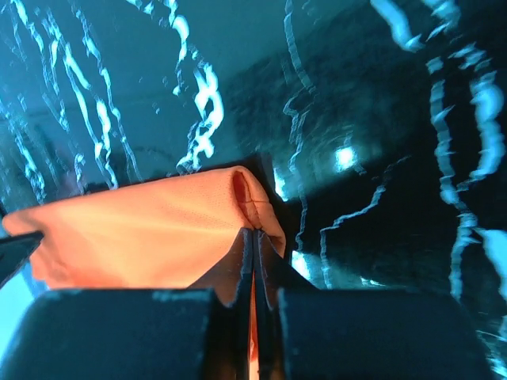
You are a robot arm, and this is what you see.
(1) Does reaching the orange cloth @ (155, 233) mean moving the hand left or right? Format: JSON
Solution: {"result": "left"}
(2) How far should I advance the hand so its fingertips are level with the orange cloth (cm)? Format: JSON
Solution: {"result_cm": 3.4}
